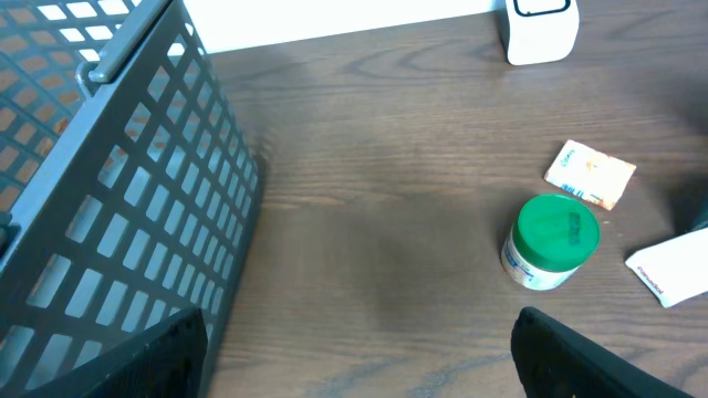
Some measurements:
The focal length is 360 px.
fingertips to the long white package at [669, 265], forward component along the approach axis only (mm)?
205 mm
Range to the green-lidded jar (mm)?
303 mm
How far does the long white package at [669, 265] sit to either side of the jaws (mm)?
right: 296 mm
Tell me the sideways offset of the green-lidded jar relative to the end effector. Report lengths in mm.
right: 165 mm
